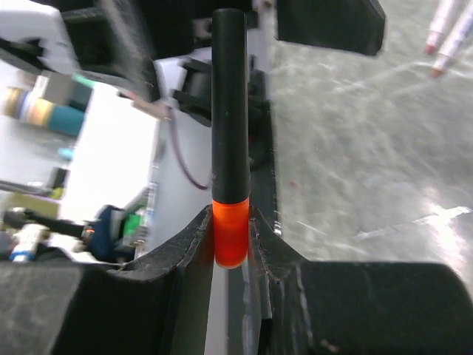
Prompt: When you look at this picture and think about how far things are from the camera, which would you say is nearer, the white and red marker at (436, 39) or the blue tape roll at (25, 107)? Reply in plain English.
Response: When the white and red marker at (436, 39) and the blue tape roll at (25, 107) are compared by distance to the camera, the closer is the white and red marker.

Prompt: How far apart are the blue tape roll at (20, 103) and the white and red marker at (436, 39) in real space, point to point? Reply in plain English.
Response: The distance from the blue tape roll at (20, 103) to the white and red marker at (436, 39) is 100.1 inches.

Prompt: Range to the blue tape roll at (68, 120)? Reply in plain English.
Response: The blue tape roll at (68, 120) lies at roughly 85.2 inches from the camera.

